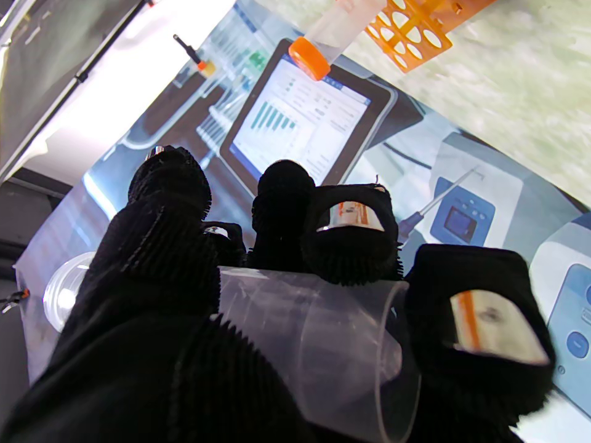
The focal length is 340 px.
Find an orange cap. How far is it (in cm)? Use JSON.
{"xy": [308, 57], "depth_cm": 24.9}
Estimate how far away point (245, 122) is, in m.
0.907
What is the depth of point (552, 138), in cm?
32.5
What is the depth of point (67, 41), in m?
1.528
